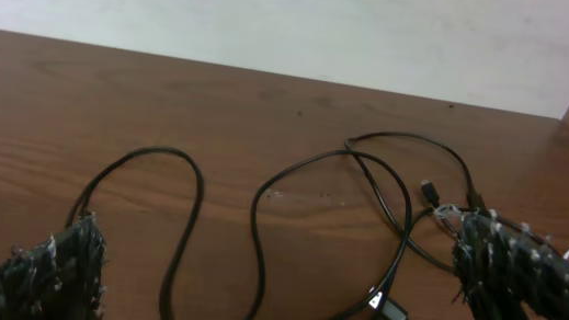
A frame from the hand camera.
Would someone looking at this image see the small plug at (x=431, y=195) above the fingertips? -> yes
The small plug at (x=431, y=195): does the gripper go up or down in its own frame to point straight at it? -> down
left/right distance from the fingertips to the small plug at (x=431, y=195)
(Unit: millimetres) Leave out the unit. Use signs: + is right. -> 163
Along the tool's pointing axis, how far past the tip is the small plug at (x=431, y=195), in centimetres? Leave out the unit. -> 22.8
